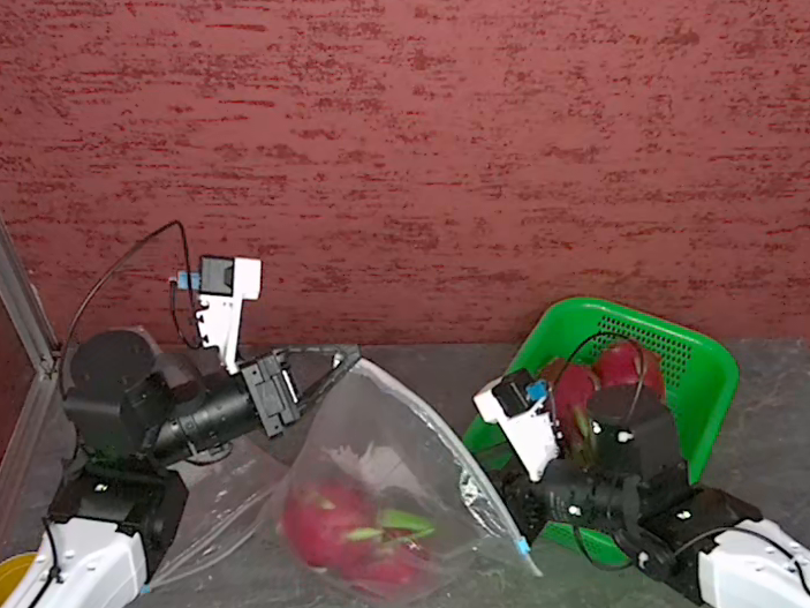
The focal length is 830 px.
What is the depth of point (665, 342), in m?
1.15
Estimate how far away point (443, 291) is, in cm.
117.5
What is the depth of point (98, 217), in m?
1.09
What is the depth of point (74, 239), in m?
1.12
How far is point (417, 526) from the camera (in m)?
0.82
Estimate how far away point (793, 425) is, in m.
1.16
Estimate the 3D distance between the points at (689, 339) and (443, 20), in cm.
53.3
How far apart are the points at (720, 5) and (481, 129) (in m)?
0.28
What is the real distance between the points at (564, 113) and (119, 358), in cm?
63.0
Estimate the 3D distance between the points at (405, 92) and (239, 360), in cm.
46.4
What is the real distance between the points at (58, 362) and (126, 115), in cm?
42.7
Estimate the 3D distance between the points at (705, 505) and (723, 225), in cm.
58.7
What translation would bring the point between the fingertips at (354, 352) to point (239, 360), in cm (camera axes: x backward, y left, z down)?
5.6, 8.6, 1.1
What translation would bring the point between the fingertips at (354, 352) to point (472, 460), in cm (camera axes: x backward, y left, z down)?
-2.4, -10.2, 9.2
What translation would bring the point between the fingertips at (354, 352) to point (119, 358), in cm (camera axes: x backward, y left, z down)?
12.1, 15.6, 1.5
